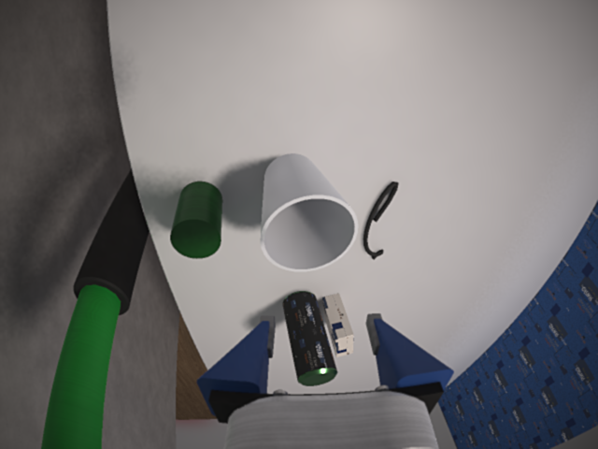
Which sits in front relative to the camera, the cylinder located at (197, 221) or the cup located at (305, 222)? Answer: the cylinder
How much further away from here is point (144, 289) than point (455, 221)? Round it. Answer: 69 centimeters
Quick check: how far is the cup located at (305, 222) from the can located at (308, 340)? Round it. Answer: 17 centimeters
